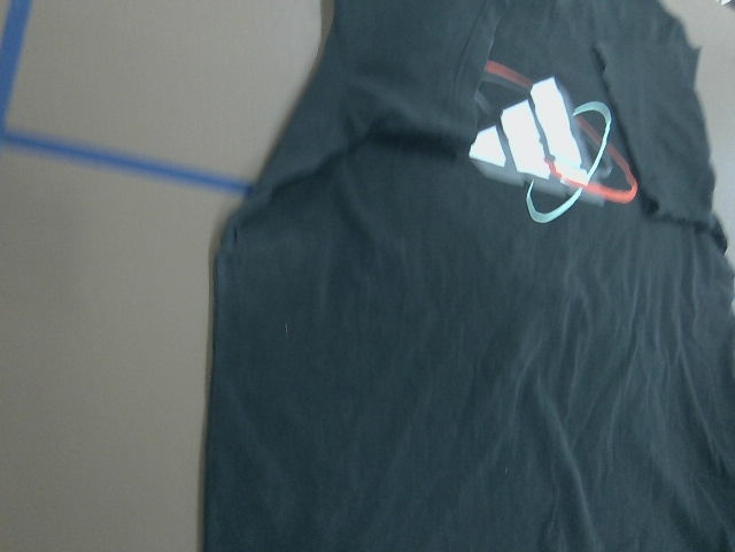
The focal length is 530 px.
range to the point at (x=670, y=518): 48 centimeters
distance from camera to the point at (x=157, y=44): 33 centimeters
deeper of the point at (x=87, y=317) and the point at (x=209, y=92): the point at (x=209, y=92)
distance camera to the point at (x=209, y=168): 33 centimeters
less depth (the point at (x=213, y=278) vs the point at (x=717, y=415)): the point at (x=213, y=278)
